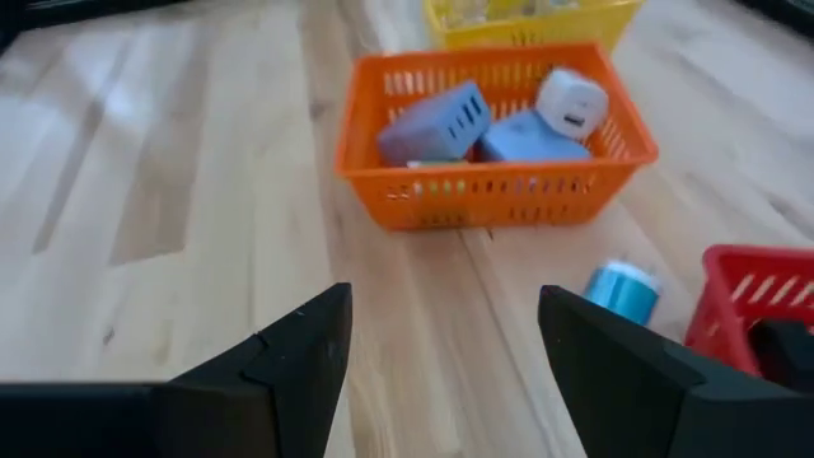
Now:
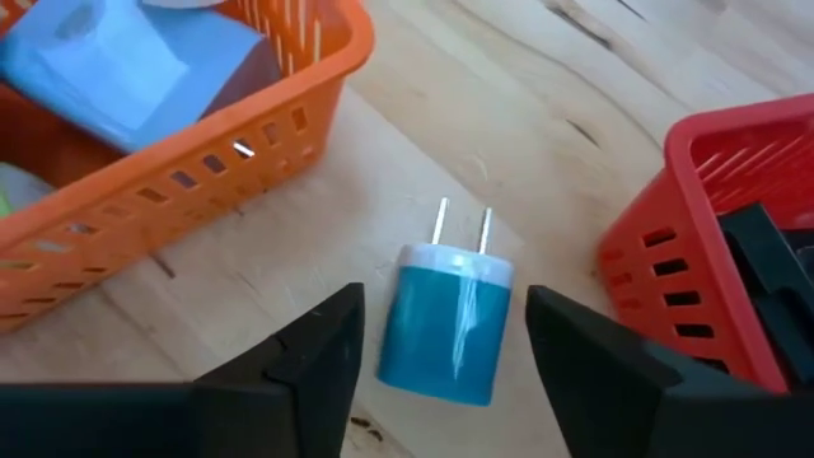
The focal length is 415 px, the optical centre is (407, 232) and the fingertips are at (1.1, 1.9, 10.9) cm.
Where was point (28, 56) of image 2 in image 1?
[494, 133]
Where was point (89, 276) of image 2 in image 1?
[456, 220]
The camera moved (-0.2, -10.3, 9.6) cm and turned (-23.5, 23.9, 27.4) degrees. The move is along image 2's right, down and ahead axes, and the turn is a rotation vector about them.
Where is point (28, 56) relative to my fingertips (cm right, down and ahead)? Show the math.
In image 1: (494, 133)
Lens distortion: small
Corrected for the turn = (494, 133) rotated by (23.5, -23.9, -27.4) degrees = (203, -74)
Disparity in x = 203 - 28 = 175 px
Pixels from centre = 203 - 407 = -204 px
Depth = (focal length * move right - pixels from centre * move ahead) / disparity = (415 * (-0.2) - (-204) * 9.6) / 175 = (-83 - (-1958.4)) / 175 = 1875.4 / 175 = 10.7 cm
Right of the camera = (x - centre x) * depth / focal length = (28 - 407) * 10.7 / 415 = -9.8 cm
Down from the camera = (y - centre y) * depth / focal length = (56 - 232) * 10.7 / 415 = -4.5 cm
Offset = (right, down, depth) - fingertips = (-9.8, -4.5, 10.7) - (1.1, 1.9, 10.9) = (-10.9, -6.4, -0.2) cm
If I closed now, would that point be between the fingertips? no
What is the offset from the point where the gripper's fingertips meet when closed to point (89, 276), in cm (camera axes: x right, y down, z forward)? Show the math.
In image 1: (456, 220)
Lens distortion: small
Corrected for the turn = (456, 220) rotated by (23.5, -23.9, -27.4) degrees = (220, 57)
Disparity in y = 57 - 276 = -219 px
Pixels from centre = 57 - 232 = -175 px
Depth = (focal length * move down - pixels from centre * move ahead) / disparity = (415 * (-10.3) - (-175) * 9.6) / (-219) = (-4274.5 - (-1680)) / (-219) = -2594.5 / (-219) = 11.8 cm
Right of the camera = (x - centre x) * depth / focal length = (89 - 407) * 11.8 / 415 = -9.0 cm
Down from the camera = (y - centre y) * depth / focal length = (276 - 232) * 11.8 / 415 = 1.3 cm
Offset = (right, down, depth) - fingertips = (-9.0, 1.3, 11.8) - (1.1, 1.9, 10.9) = (-10.1, -0.6, 0.9) cm
If I closed now, would that point be between the fingertips? no
